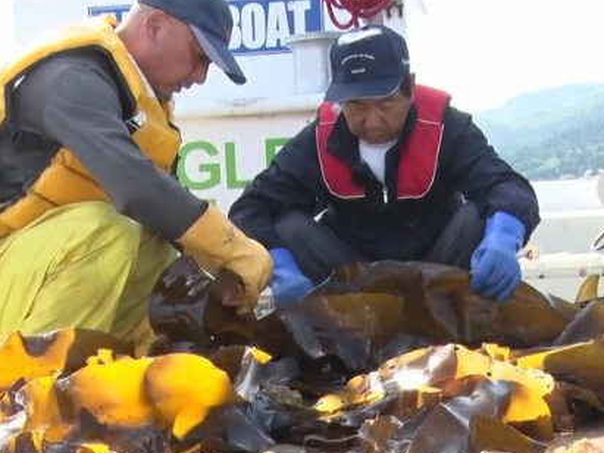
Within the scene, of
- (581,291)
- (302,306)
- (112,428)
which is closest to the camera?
(112,428)

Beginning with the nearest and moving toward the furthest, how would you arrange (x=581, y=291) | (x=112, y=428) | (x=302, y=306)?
(x=112, y=428) < (x=302, y=306) < (x=581, y=291)

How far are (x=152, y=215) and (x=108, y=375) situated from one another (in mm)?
768

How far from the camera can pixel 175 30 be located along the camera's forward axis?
8.40ft

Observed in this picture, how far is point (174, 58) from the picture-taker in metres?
2.59

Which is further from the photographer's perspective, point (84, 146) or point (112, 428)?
point (84, 146)

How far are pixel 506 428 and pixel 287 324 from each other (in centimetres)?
83

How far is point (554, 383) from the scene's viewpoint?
1770mm

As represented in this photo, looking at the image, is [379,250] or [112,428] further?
[379,250]

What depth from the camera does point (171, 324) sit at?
7.41 ft

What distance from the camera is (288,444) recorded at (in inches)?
68.4

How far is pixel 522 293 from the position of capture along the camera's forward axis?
2439mm

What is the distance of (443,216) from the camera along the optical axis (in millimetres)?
3174

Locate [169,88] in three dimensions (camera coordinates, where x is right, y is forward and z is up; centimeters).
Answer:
(-35, 269, 37)

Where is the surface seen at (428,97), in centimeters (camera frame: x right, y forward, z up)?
(39, 311, 39)

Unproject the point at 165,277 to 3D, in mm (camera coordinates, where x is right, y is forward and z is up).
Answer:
(-318, 2343, -118)

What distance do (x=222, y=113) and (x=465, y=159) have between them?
61.0 inches

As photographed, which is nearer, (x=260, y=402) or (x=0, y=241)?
(x=260, y=402)

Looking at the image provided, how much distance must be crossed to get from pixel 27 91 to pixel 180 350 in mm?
785

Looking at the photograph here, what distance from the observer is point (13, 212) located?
8.31ft

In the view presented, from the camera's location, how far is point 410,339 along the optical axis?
7.38 feet

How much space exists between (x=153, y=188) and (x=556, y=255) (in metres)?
2.97

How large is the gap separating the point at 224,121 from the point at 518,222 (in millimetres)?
1852
